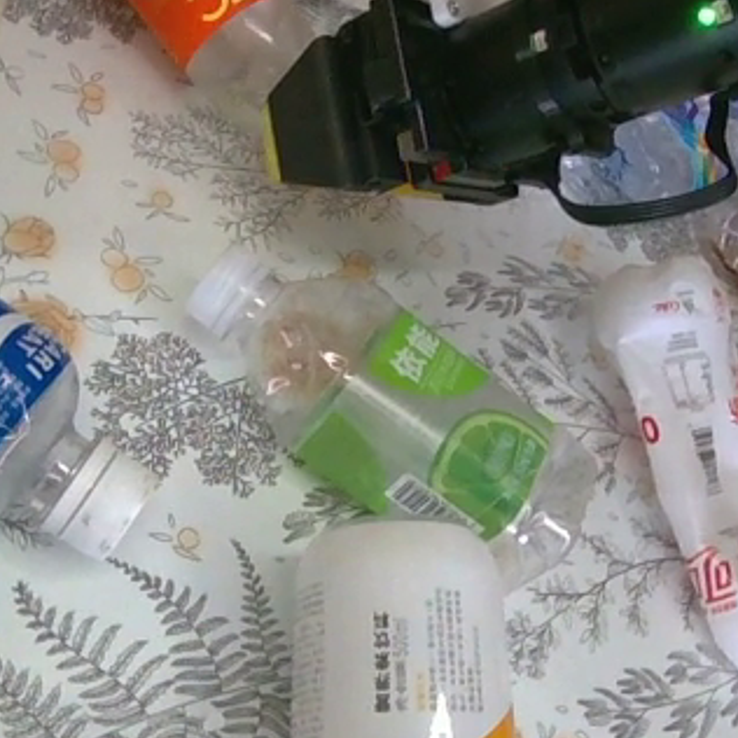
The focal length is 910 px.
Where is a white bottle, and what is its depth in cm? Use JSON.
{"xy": [400, 736], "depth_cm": 23.9}
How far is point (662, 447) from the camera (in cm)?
40.2
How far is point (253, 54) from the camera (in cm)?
39.5
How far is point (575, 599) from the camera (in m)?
0.372
